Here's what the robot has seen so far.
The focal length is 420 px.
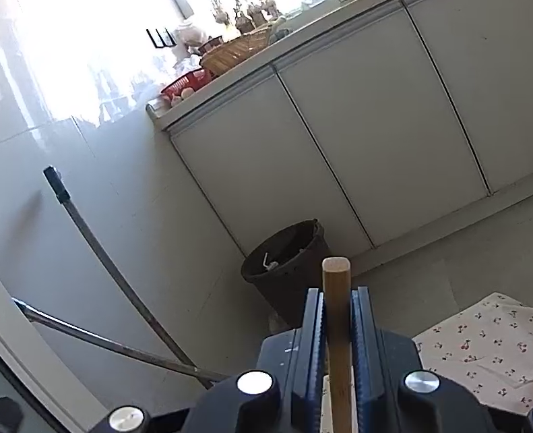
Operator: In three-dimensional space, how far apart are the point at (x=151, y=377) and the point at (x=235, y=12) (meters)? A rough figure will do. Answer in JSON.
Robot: {"result_m": 1.4}
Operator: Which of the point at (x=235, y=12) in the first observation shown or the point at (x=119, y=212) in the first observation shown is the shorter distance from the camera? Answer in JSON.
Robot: {"result": "point at (x=119, y=212) in the first observation shown"}
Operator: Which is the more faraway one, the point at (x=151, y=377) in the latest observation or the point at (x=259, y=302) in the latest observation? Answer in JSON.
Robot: {"result": "point at (x=259, y=302) in the latest observation"}
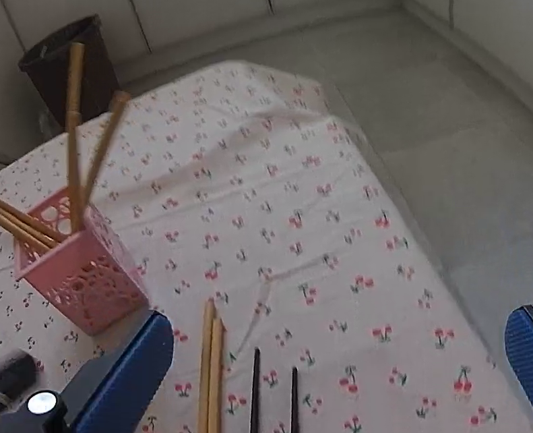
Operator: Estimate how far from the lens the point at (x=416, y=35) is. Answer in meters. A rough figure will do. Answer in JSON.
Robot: {"result_m": 1.1}
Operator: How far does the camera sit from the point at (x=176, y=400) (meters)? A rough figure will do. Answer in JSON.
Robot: {"result_m": 0.3}
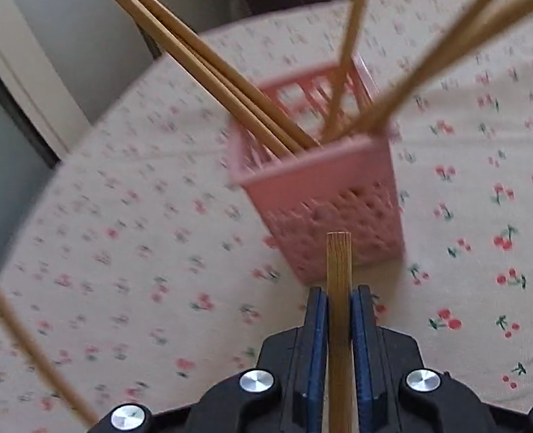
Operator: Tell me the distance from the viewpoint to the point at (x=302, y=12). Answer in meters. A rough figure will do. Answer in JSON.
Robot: {"result_m": 0.5}
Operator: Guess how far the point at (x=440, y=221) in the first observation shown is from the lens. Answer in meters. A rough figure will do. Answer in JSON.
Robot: {"result_m": 1.2}
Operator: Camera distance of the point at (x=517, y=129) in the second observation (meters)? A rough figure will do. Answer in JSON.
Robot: {"result_m": 0.7}
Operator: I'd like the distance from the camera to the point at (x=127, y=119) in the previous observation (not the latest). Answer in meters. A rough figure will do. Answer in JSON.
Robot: {"result_m": 0.6}
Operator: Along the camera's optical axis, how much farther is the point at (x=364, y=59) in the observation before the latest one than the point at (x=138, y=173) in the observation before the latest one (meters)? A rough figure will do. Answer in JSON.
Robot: {"result_m": 0.6}
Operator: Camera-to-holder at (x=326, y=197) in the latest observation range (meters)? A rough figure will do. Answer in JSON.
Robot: {"result_m": 0.2}
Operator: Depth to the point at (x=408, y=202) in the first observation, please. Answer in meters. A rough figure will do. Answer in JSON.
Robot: {"result_m": 1.2}
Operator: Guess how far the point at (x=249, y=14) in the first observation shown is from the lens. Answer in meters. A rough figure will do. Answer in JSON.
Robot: {"result_m": 1.6}
